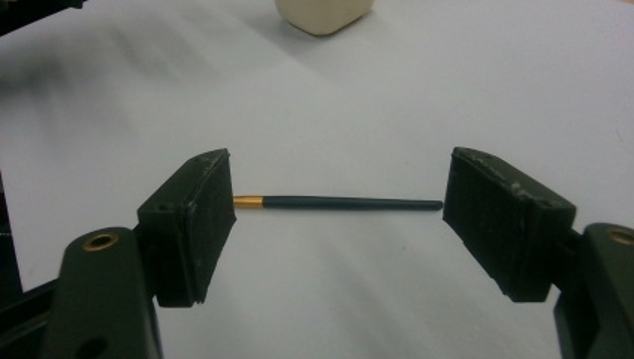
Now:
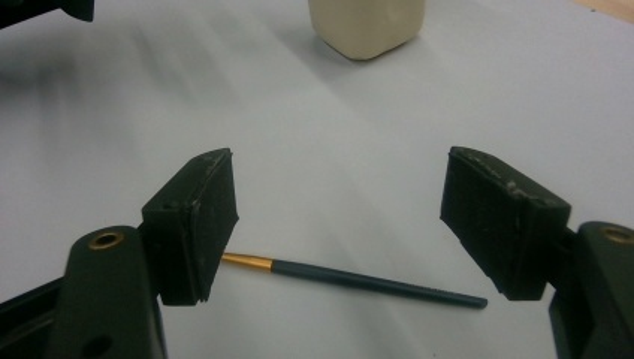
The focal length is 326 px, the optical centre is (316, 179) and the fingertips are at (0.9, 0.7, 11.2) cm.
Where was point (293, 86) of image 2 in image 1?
[266, 62]
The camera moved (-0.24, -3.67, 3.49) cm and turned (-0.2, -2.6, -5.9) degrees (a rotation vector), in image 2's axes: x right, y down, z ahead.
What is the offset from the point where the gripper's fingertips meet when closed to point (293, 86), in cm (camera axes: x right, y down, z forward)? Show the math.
In image 1: (266, 62)
Lens distortion: small
Corrected for the turn = (266, 62) rotated by (0.2, 2.6, 5.9) degrees = (293, 58)
Disparity in y = 58 − 86 = -28 px
Pixels from centre = 58 − 179 = -121 px
Depth = (focal length × move down − pixels from centre × move ahead) ÷ disparity = (326 × (-3.67) − (-121) × 3.49) ÷ (-28) = (-1196.42 − (-422.29)) ÷ (-28) = -774.13 ÷ (-28) = 27.6 cm
Right of the camera = (x − centre x) × depth ÷ focal length = (293 − 316) × 27.6 ÷ 326 = -1.9 cm
Down from the camera = (y − centre y) × depth ÷ focal length = (86 − 179) × 27.6 ÷ 326 = -7.9 cm
Offset = (right, down, depth) − fingertips = (-1.9, -7.9, 27.6) − (0.9, 0.7, 11.2) = (-2.8, -8.6, 16.4) cm
Would the fingertips close on that exact spot? no
